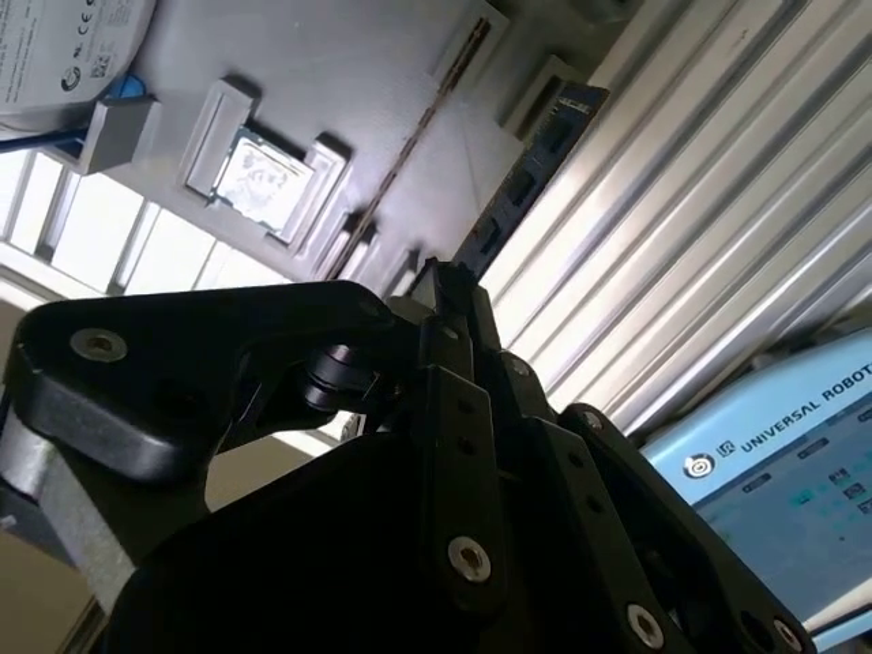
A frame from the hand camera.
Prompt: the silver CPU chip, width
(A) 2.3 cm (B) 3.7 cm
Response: (B)

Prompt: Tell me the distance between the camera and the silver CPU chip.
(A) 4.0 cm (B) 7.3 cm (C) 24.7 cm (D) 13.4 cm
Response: (C)

